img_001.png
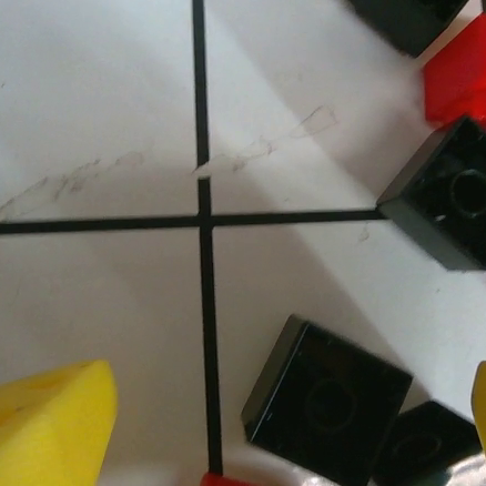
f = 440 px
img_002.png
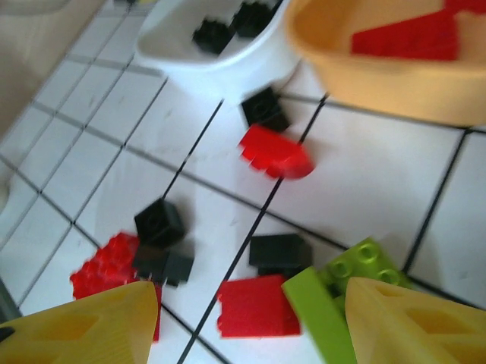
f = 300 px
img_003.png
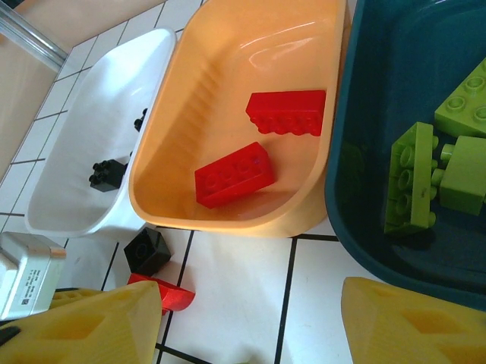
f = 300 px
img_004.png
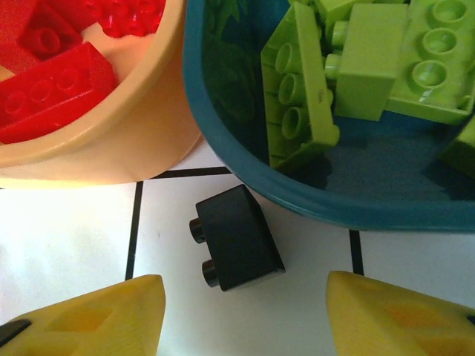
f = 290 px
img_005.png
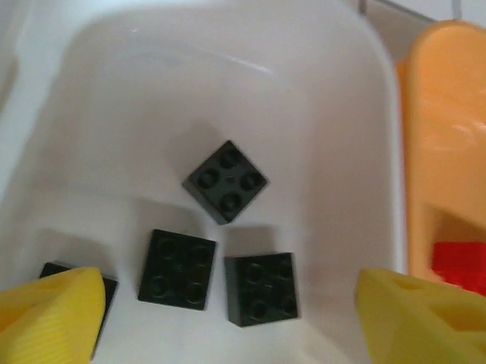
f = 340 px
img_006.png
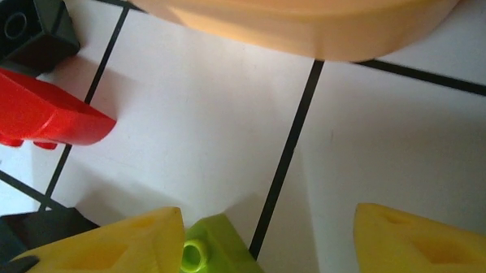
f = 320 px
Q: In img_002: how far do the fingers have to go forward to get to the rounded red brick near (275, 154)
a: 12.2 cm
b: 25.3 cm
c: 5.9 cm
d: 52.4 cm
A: a
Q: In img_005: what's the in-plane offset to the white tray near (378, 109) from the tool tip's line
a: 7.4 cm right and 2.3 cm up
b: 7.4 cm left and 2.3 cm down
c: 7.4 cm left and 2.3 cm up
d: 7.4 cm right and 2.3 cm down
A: a
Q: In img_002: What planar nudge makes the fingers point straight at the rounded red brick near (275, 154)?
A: 1.9 cm right and 0.1 cm up
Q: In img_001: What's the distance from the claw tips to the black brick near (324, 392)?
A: 1.7 cm
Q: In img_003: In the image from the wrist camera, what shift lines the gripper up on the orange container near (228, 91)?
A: 1.9 cm left and 1.9 cm up
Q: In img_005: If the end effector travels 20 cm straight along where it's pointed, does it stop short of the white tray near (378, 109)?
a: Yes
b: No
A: b
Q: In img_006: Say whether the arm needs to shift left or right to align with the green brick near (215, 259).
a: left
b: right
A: a
